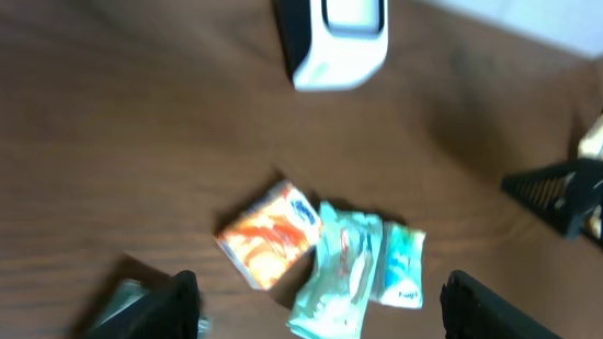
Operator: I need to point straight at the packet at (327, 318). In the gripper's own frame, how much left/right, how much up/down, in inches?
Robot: It's 0.3 inches right and 6.2 inches down in the gripper's frame.
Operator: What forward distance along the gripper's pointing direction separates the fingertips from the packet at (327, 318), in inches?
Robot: 5.0 inches more.
